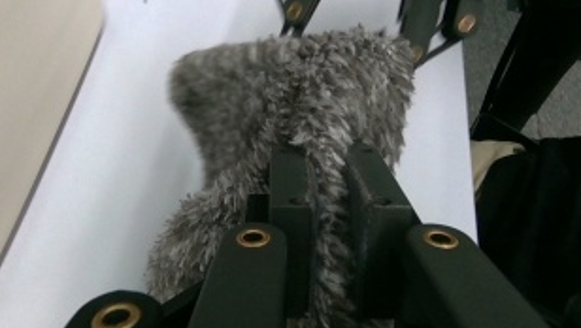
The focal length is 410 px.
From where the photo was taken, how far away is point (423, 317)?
70mm

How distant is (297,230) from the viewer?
78mm

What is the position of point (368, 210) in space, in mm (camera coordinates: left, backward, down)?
(-14, -76, 8)

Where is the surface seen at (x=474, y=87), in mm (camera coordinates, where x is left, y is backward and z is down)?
(-495, -1096, -206)

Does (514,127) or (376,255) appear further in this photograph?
(514,127)

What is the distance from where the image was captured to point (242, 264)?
2.53 inches

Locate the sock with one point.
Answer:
(300, 108)

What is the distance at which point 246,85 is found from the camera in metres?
0.11

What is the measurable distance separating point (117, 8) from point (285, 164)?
0.29m

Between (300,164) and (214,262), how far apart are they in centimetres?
3.3

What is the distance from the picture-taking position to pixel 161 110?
28.3 cm

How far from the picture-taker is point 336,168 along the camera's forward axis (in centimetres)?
9.2

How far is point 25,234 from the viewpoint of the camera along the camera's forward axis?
239 mm

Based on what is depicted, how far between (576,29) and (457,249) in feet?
1.42

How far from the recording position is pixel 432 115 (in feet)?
0.98

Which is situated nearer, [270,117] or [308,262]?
[308,262]

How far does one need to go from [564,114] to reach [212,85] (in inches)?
49.58

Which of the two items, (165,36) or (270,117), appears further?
(165,36)
